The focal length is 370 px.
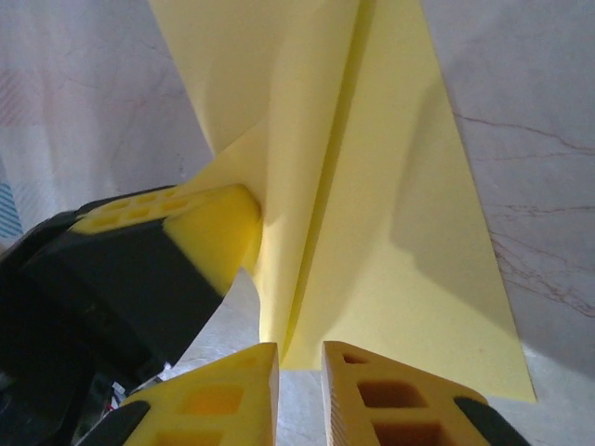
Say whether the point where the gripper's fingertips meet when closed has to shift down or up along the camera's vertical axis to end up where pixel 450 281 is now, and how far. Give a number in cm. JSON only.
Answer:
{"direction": "up", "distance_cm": 1.9}

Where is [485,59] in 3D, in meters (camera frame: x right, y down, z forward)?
(0.044, -0.038, 0.082)

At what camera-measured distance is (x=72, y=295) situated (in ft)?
0.388

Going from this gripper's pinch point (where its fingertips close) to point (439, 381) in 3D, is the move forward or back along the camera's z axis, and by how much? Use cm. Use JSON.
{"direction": "back", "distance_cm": 2.4}

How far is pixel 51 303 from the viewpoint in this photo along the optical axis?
4.68 inches

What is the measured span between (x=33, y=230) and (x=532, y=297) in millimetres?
163

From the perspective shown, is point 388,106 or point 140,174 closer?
point 388,106

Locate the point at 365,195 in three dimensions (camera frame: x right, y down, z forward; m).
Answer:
(0.022, -0.009, 0.113)

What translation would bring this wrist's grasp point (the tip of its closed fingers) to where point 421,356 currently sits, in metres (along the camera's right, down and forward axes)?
(0.039, 0.006, 0.020)

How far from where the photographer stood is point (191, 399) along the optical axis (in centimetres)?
7.0

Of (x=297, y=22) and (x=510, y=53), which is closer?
(x=510, y=53)

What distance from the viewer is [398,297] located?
114 mm

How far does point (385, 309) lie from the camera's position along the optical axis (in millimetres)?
119

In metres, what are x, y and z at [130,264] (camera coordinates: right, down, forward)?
(-0.052, 0.013, 0.115)

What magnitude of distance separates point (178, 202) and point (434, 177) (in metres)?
0.087

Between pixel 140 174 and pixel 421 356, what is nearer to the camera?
pixel 421 356

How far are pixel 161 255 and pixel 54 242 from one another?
0.036 meters

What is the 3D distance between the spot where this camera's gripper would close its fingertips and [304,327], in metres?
0.056

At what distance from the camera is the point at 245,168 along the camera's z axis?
144mm

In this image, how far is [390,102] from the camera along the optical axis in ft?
0.329

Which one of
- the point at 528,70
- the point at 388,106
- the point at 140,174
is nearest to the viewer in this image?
the point at 528,70

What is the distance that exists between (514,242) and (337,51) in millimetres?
71

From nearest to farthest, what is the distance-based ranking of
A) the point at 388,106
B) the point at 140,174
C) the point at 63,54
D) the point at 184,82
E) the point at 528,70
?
the point at 528,70
the point at 388,106
the point at 184,82
the point at 140,174
the point at 63,54

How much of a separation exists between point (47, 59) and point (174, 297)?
0.890ft

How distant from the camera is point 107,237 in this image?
11.2 centimetres

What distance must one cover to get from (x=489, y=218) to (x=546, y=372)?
0.040m

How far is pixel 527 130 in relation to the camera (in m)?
0.080
